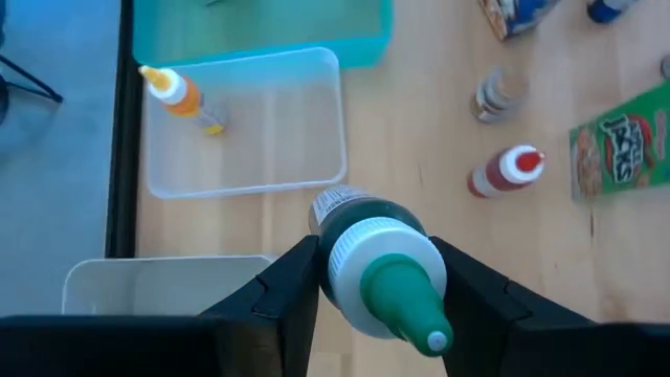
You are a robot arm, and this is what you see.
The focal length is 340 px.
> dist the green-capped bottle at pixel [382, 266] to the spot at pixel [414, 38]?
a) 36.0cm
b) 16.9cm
a
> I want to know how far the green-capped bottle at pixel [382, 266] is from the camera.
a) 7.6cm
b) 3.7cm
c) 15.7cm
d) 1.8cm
a
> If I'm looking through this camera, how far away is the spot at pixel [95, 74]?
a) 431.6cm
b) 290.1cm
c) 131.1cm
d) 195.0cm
c
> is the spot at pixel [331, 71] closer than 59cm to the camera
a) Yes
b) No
a
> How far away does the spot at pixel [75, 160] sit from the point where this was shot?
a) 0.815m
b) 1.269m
b
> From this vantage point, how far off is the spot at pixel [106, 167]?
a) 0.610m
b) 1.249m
b
